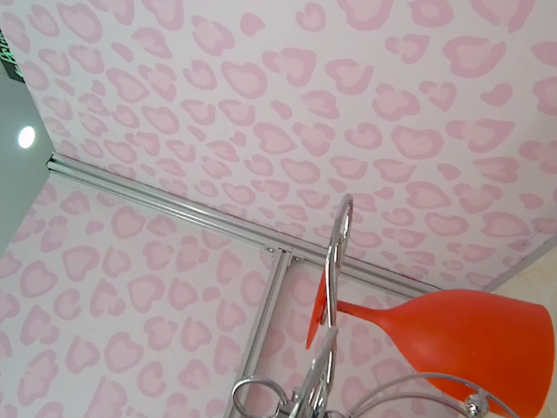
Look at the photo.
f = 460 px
- Quick sanity check: pixel column 42, row 251 more than 2.4 metres out from the camera?
- Nope.
- Is pixel column 22, row 35 farther from the camera than pixel column 104, row 204, or is it the other way around?
- Pixel column 104, row 204.
- closest to cam between pixel column 87, row 128 and pixel column 531, row 102?
- Pixel column 531, row 102.
- Along the viewing direction, how far away is pixel column 176, row 172 (meters)?
- Around 0.953 metres.
- Depth to pixel column 168, row 83, please. In meters, please.
- Around 0.744 metres.
